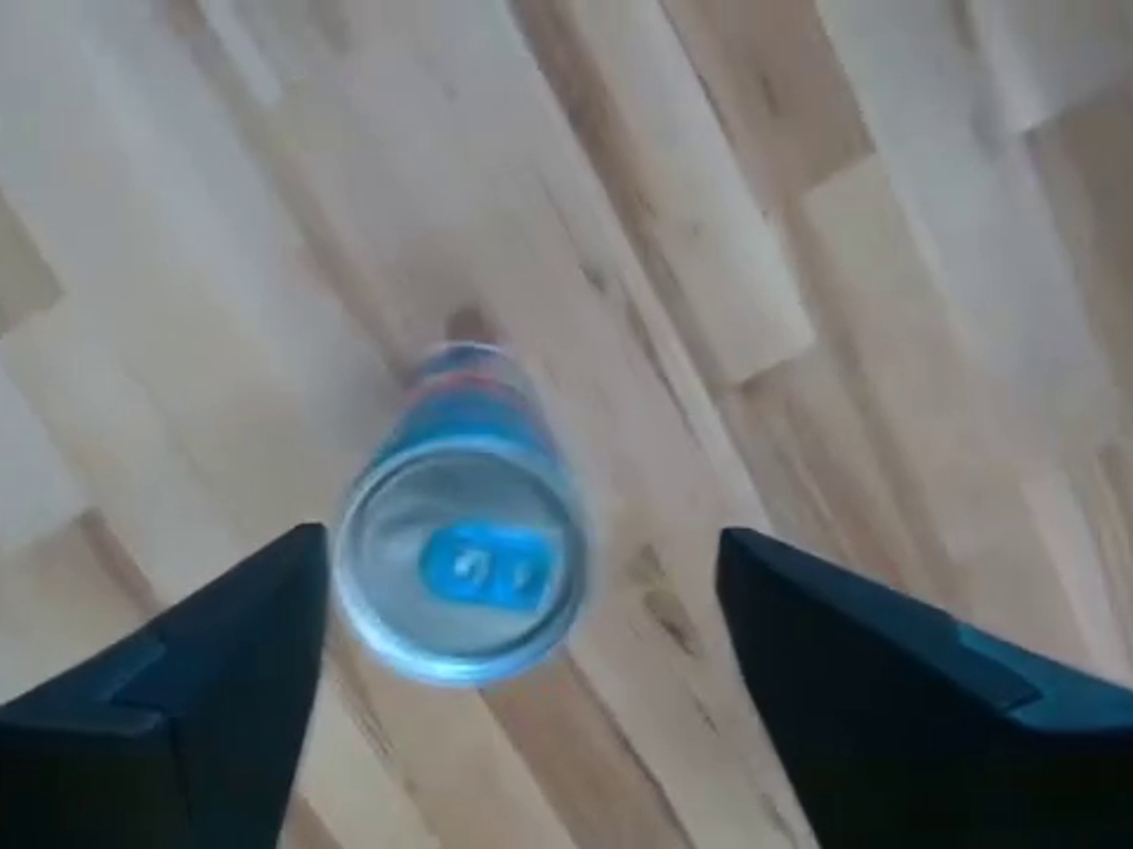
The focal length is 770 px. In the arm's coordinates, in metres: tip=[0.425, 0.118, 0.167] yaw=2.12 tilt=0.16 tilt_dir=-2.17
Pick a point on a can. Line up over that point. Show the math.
Can: pixel (463, 529)
Where the gripper would land: (539, 483)
Offset right in the picture: about -0.015 m
Offset up in the picture: about -0.009 m
Picture right, in the arm's axes = (cos(yaw), sin(yaw)) = (cos(2.12), sin(2.12)) = (-0.522, 0.853)
Picture up, in the arm's axes = (-sin(yaw), cos(yaw)) = (-0.853, -0.522)
Move = offset right * picture right + offset up * picture up = -0.015 * (-0.522, 0.853) + (-0.009) * (-0.853, -0.522) = (0.016, -0.008) m
Target = tip + move = (0.425, 0.118) + (0.016, -0.008) = (0.441, 0.110) m
Distance to move = sqrt(0.016^2 + (-0.008)^2) = 0.018 m
Lined up before moving (within 0.02 m)? 0.018 < 0.02, so yes
